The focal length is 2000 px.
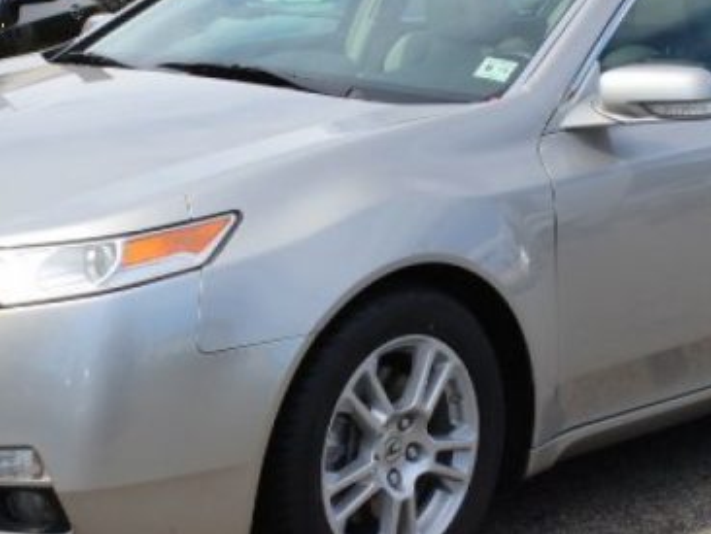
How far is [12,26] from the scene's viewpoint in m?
11.9

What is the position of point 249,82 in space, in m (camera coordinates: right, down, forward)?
(-0.27, -0.47, 5.13)

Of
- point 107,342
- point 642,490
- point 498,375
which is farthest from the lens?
point 642,490

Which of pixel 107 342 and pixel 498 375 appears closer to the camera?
pixel 107 342

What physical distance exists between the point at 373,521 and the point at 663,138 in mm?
1314

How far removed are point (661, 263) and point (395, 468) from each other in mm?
1003

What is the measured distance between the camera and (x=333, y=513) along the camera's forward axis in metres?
4.37

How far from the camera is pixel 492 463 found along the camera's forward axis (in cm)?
469

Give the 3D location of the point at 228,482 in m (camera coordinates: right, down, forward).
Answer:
(-0.26, 0.44, 4.13)

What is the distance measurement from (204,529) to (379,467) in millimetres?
478

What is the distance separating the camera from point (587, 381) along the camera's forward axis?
4930 millimetres

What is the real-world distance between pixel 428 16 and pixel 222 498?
168 cm

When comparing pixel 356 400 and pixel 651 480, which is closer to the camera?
pixel 356 400

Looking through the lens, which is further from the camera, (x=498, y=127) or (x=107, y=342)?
(x=498, y=127)

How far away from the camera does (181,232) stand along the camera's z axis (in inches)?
162

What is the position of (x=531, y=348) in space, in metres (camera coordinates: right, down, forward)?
(0.42, 0.19, 4.73)

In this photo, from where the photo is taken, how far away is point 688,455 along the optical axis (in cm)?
586

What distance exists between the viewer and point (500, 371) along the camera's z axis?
4.76 meters

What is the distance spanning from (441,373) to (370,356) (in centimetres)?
26

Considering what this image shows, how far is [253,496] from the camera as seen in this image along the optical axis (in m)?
4.19

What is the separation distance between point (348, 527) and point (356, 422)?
26 cm

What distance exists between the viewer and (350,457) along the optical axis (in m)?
4.45

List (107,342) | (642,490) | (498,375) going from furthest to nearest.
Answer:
(642,490), (498,375), (107,342)
